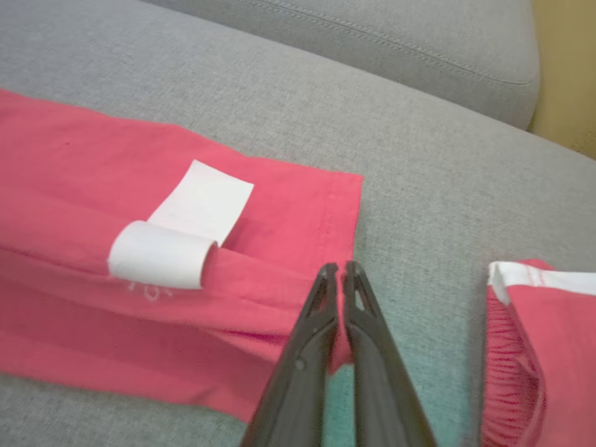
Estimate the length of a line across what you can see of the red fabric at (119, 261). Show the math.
Actual size ≈ 11.8 cm
Opposite edges: (88, 387), (155, 124)
Size in pixels = sqrt((155 - 88)^2 + (387 - 124)^2) = 271 px
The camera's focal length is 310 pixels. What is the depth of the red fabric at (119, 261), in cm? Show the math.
Distance = focal length * actual size / size in pixels = 310 * 11.8 / 271 = 13.5 cm
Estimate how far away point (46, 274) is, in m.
0.090
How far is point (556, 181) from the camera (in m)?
0.233
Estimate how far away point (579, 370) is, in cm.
10.2
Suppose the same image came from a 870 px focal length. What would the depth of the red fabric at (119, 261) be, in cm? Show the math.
Distance = focal length * actual size / size in pixels = 870 * 11.8 / 271 = 37.9 cm
